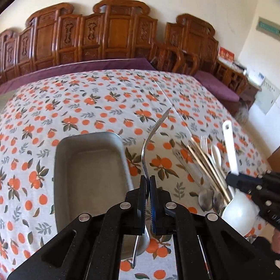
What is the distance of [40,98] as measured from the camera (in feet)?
1.228

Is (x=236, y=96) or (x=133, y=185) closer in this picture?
(x=133, y=185)

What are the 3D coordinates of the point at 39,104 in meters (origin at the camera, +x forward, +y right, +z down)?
(0.350, -0.350, -0.127)

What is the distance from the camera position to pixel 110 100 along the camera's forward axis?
0.396 m

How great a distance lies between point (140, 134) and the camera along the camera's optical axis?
321mm

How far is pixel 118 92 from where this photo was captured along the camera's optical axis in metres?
0.431

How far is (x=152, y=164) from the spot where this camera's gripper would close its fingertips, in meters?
0.143

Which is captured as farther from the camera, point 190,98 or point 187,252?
point 190,98

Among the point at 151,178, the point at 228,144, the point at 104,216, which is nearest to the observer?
the point at 104,216

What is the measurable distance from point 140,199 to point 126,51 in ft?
4.186

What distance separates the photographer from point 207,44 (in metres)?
1.084

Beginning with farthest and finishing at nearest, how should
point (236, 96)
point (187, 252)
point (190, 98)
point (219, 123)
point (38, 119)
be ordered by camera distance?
point (236, 96), point (190, 98), point (219, 123), point (38, 119), point (187, 252)

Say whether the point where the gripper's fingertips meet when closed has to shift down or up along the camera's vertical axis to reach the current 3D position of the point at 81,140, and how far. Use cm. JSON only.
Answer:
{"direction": "up", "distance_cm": 4.1}

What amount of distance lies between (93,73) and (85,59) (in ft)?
2.231

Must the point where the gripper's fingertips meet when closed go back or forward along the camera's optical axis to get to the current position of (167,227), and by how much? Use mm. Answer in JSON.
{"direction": "back", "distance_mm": 67}

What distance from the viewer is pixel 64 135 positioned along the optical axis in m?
0.285

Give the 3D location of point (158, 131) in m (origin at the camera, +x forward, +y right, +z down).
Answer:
(0.335, 0.047, -0.021)

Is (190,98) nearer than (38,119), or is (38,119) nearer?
(38,119)

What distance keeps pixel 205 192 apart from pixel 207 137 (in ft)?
0.579

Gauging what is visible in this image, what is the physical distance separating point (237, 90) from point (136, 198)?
149.5 cm

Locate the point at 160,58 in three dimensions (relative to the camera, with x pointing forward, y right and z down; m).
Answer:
(0.908, 0.154, -0.655)

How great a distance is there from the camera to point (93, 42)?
0.889 metres

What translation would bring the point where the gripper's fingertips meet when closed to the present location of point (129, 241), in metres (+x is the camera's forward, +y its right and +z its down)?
(0.038, -0.028, 0.120)

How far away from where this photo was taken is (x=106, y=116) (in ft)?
1.135

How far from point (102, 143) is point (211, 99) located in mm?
525

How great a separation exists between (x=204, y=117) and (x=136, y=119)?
9.66 inches

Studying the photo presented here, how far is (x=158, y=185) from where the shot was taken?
0.241 m
